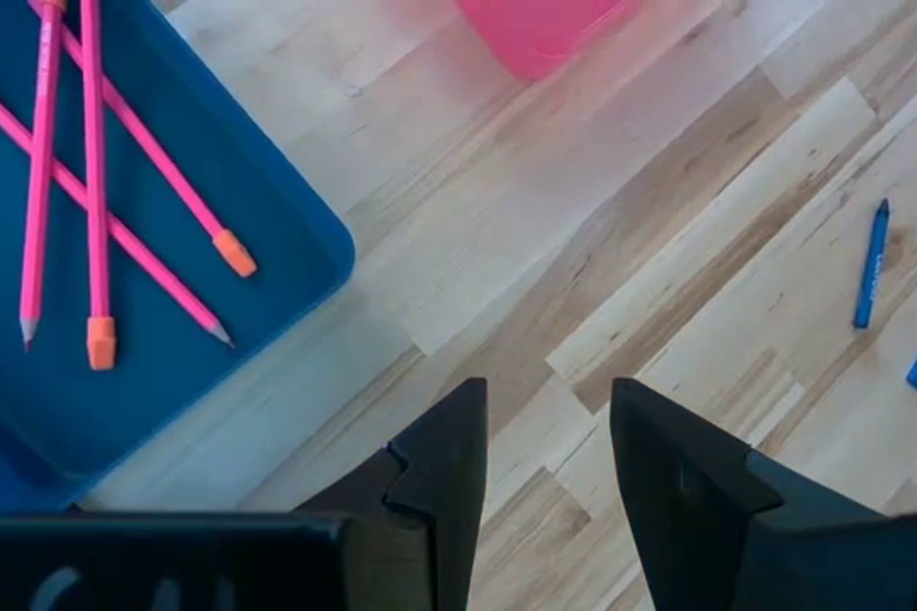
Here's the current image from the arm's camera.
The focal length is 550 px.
If the goal is to get the pink pencil at 26,316 farther from the photo's vertical midline, should I tap its right or left side? Right
Suppose the photo fades out column by column, beginning on the left. Is the pink pencil at 26,316 gone before the middle of the picture? Yes
To measure how far the blue crayon at 871,270 is from the gripper, holding the tape's zero end at the blue crayon at 871,270, which way would the tape run as seen from the camera, right or left? Left
